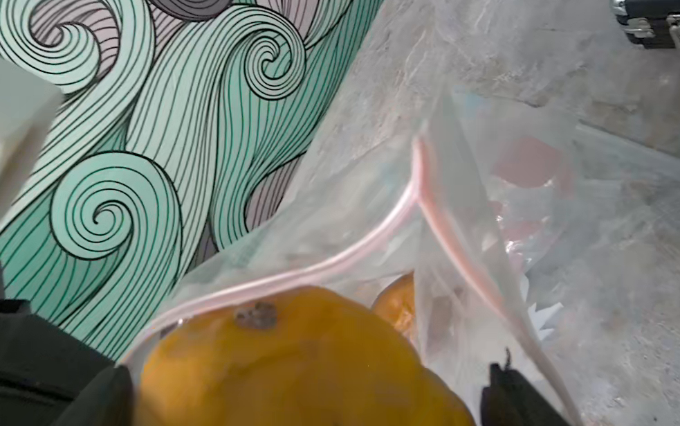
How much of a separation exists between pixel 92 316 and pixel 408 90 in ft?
1.608

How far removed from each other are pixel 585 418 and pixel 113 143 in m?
0.545

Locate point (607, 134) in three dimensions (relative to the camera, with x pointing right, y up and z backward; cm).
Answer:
(21.5, 6.2, -38.6)

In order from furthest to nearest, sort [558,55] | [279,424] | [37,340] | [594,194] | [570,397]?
[558,55] > [594,194] > [570,397] > [37,340] > [279,424]

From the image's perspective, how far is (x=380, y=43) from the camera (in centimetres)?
65.1

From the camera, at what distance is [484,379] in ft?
1.254

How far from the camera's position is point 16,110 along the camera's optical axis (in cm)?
7.8

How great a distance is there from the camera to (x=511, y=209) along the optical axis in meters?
0.419

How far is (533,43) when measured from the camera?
0.469 meters

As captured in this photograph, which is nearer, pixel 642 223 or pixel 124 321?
pixel 642 223

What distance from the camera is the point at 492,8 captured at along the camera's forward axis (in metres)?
0.524

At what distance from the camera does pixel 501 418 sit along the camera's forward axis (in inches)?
3.49

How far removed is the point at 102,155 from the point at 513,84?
0.489m

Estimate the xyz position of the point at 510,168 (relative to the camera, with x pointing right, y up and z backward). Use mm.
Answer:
(153, 40, -431)

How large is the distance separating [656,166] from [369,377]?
1.172 feet

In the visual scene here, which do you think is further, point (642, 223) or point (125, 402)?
point (642, 223)

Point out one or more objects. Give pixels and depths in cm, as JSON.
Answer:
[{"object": "orange potato", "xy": [302, 424], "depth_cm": 7.9}]

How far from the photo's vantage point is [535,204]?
40.7cm
